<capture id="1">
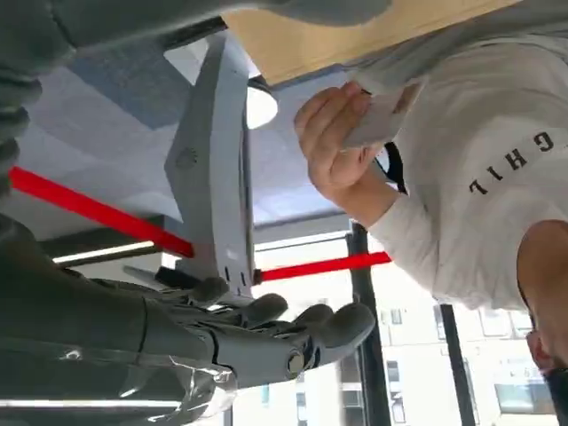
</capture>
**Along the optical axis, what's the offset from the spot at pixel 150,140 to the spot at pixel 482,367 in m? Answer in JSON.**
{"estimate_m": 0.60}

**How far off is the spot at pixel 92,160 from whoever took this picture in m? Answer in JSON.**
{"estimate_m": 2.24}

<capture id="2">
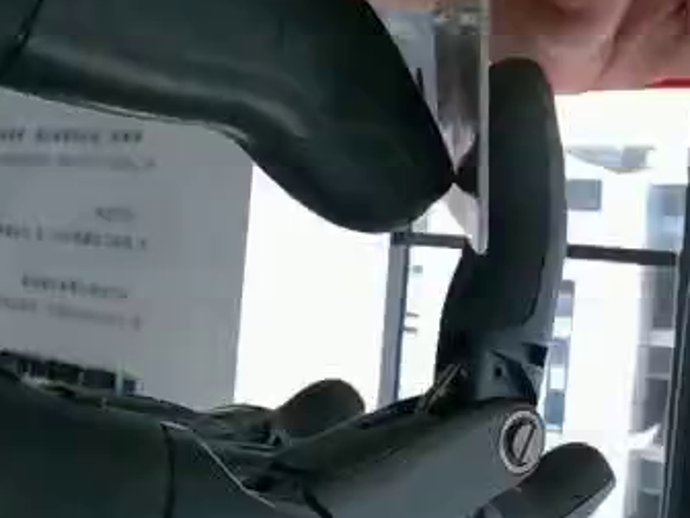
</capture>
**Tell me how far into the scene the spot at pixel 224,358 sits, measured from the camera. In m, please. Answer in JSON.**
{"estimate_m": 2.96}

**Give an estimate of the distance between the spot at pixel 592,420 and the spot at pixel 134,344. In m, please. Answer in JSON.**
{"estimate_m": 1.68}

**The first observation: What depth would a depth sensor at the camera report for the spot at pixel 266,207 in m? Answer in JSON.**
{"estimate_m": 3.15}

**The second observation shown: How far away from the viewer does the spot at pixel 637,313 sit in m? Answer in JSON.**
{"estimate_m": 3.20}

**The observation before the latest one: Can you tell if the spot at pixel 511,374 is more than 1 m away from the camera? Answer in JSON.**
{"estimate": true}

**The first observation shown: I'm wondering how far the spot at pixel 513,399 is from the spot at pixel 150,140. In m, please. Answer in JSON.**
{"estimate_m": 2.83}

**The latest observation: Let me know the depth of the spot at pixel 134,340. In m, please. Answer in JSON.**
{"estimate_m": 3.20}

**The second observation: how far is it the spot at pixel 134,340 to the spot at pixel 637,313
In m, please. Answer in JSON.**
{"estimate_m": 1.81}

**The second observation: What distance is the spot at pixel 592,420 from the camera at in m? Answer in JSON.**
{"estimate_m": 3.28}

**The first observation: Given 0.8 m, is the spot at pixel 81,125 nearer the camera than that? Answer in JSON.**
{"estimate": false}

